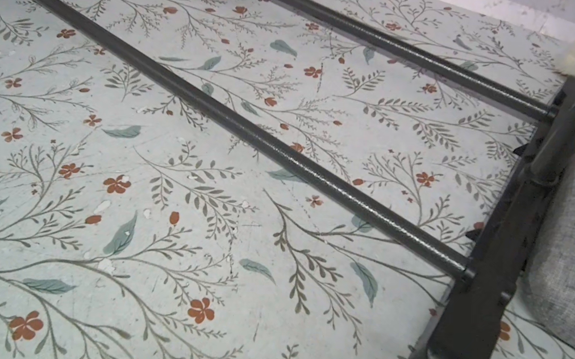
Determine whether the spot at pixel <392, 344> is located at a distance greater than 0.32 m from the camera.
no
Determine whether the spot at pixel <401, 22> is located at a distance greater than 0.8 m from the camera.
no
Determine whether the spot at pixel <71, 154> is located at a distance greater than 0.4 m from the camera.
no
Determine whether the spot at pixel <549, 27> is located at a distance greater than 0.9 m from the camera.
no
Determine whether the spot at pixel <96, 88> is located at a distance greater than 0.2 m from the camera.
yes
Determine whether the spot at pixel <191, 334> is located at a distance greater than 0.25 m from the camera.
no
